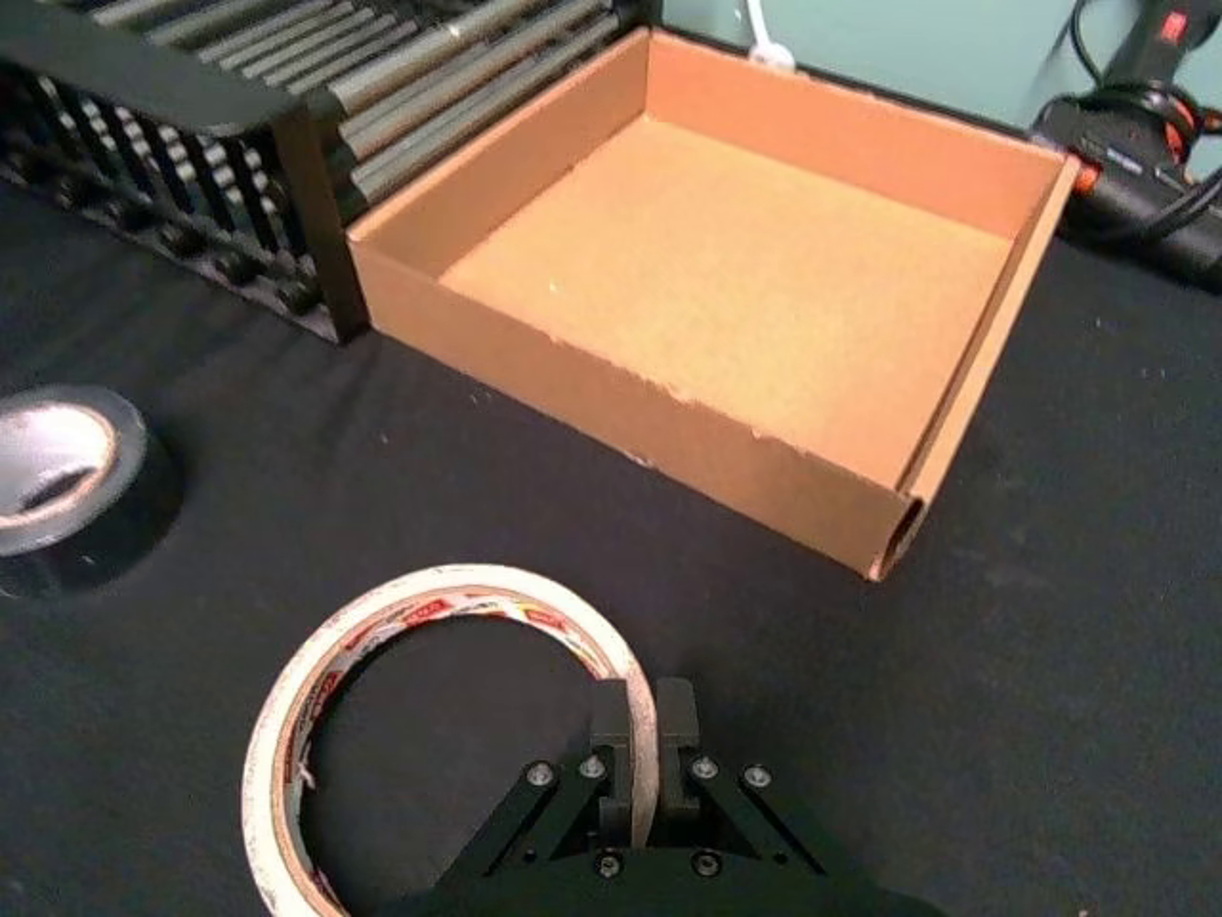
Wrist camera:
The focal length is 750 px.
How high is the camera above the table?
7.5 inches.
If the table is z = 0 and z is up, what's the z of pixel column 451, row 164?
1.5 inches.
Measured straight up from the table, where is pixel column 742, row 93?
1.0 inches.
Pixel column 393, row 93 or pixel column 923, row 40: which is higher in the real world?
Pixel column 393, row 93.
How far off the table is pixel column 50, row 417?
0.8 inches.
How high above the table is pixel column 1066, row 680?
0.0 inches.
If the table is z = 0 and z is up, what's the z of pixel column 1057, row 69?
1.0 inches.
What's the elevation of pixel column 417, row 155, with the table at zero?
1.8 inches.
